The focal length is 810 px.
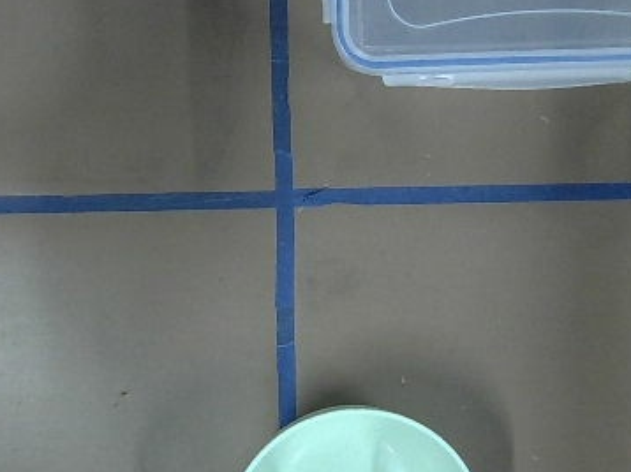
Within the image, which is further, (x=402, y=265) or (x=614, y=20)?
(x=402, y=265)

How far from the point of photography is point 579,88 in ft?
1.528

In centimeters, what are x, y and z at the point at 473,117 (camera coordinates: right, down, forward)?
(8.9, -6.8, 46.3)

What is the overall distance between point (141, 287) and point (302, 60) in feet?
0.515

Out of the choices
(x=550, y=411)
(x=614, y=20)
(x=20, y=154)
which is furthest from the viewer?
(x=550, y=411)

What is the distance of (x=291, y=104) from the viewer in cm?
45.6

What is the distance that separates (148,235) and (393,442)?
182 mm

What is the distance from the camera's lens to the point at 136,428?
0.469m

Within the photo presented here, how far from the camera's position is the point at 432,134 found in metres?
0.463

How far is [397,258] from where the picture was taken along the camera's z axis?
46.8cm

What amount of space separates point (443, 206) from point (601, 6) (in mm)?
137

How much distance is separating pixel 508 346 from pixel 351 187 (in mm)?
131

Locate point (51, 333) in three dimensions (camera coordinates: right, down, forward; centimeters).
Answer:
(-15.0, 5.6, 46.0)

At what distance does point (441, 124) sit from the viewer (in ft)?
1.517

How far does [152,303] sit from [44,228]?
0.073 meters

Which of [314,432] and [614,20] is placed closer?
[614,20]

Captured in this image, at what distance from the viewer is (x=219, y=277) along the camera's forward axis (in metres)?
0.463

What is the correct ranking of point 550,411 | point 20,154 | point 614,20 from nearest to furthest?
point 614,20 < point 20,154 < point 550,411

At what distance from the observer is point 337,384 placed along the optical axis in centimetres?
47.3

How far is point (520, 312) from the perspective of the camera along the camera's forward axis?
0.476 meters

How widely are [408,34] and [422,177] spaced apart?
0.341 ft

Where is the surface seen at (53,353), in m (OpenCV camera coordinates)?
(-0.149, 0.067, 0.461)

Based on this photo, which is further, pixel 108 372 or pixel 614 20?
pixel 108 372
